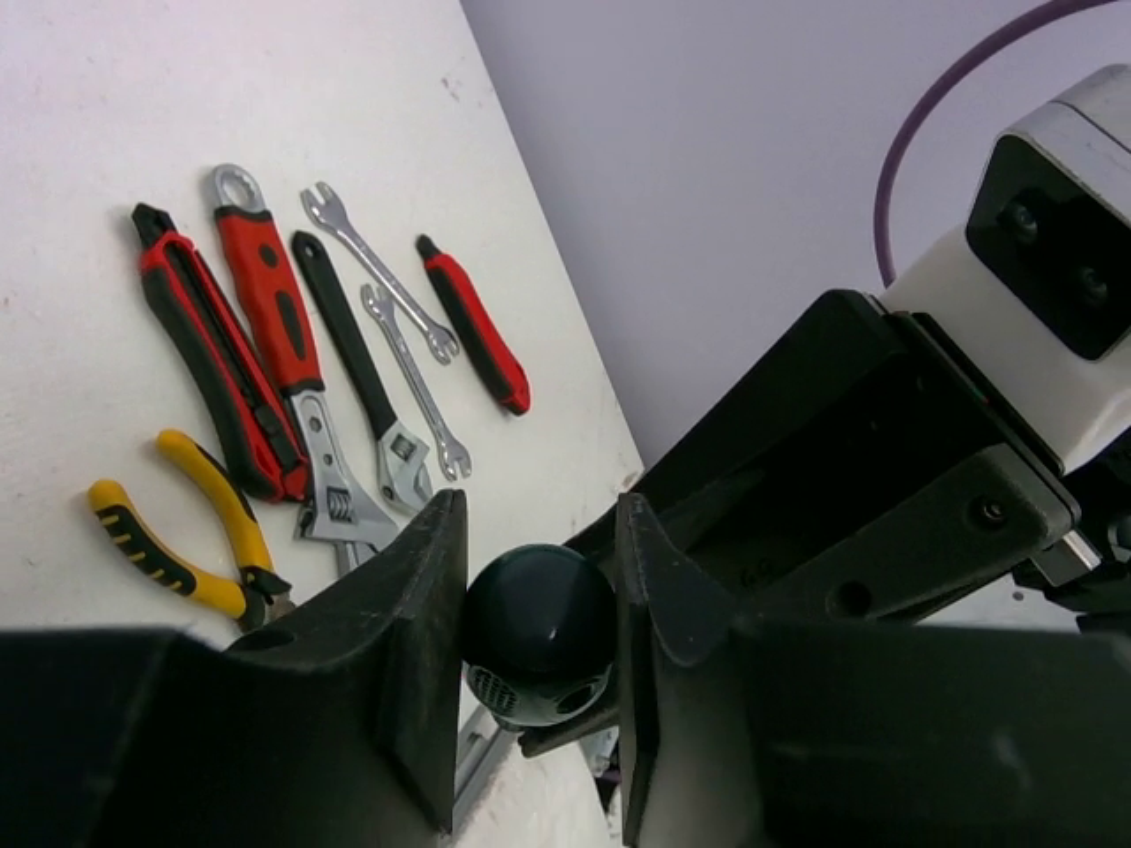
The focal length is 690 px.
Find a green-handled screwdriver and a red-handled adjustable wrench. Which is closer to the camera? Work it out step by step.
Green-handled screwdriver: pixel (536, 622), depth ~ 13.0 cm
Red-handled adjustable wrench: pixel (283, 354), depth ~ 36.8 cm
Depths: 13.0 < 36.8
Answer: green-handled screwdriver
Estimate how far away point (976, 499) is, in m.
0.139
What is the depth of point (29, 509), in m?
0.258
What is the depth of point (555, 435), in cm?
64.0
